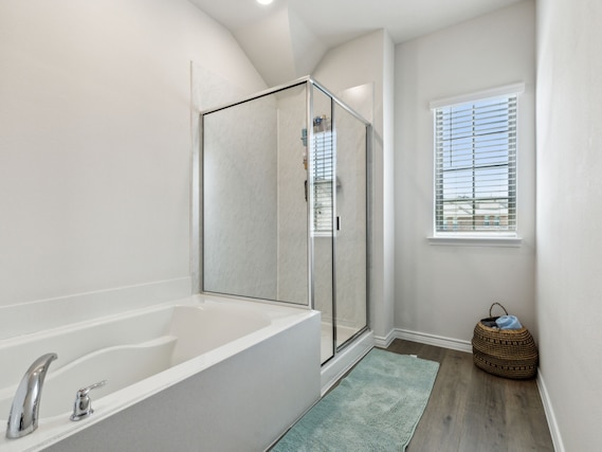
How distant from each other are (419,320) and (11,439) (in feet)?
9.19

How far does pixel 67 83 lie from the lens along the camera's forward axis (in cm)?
159

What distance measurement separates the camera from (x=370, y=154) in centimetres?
281

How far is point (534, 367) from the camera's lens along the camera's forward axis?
220cm

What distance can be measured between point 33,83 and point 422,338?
320 centimetres

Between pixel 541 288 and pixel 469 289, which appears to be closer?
pixel 541 288

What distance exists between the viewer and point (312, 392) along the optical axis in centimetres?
181

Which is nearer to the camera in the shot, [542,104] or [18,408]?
[18,408]

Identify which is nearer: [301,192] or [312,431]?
[312,431]

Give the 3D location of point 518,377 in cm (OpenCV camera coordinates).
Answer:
(143, 100, 218)

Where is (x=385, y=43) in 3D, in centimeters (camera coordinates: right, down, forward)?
(72, -155, 278)

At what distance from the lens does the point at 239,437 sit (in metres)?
1.29

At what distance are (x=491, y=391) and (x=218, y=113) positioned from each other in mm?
2627

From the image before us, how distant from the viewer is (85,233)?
1664 mm

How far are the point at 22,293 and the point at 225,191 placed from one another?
1.43m

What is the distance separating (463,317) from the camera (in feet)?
8.92

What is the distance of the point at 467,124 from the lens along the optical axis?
275 centimetres

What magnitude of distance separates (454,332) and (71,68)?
10.6 feet

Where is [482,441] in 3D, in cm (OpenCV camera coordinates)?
(87, 104, 158)

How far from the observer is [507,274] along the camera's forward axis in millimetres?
2555

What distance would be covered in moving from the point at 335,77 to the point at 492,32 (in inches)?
49.5

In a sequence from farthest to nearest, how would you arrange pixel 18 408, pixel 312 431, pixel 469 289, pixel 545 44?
pixel 469 289 → pixel 545 44 → pixel 312 431 → pixel 18 408

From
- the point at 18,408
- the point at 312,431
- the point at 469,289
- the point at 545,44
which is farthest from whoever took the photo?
the point at 469,289
